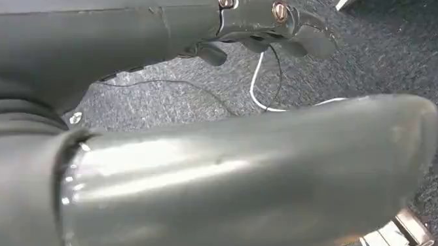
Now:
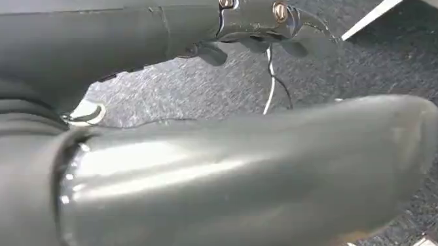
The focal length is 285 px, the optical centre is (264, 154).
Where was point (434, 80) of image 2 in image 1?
[420, 53]
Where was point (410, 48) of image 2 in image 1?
[401, 21]
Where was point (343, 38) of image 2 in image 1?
[337, 8]
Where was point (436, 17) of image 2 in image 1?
out of view
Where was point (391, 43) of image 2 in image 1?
[384, 15]
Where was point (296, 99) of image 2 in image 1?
[287, 66]
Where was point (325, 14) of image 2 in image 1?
out of view
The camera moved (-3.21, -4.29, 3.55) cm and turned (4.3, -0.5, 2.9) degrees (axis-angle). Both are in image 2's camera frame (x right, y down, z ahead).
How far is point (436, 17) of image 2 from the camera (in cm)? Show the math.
Same point in image 1: out of view, so can't triangulate
Depth by eye ≈ 89.2 cm
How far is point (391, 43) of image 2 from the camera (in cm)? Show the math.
Same point in image 1: (384, 15)
Lens distortion: small
With the camera's turn undone = (384, 15) rotated by (-4.3, 0.5, -2.9) degrees = (376, 34)
Shift in x = 376 − 391 = -15 px
Pixels from centre = 376 − 264 = 112 px
Depth = (focal length × move right − pixels from centre × move ahead) / shift = (285 × (-3.21) − 112 × 3.55) / (-15) = (-914.85 − 397.6) / (-15) = -1312.45 / (-15) = 87.5 cm
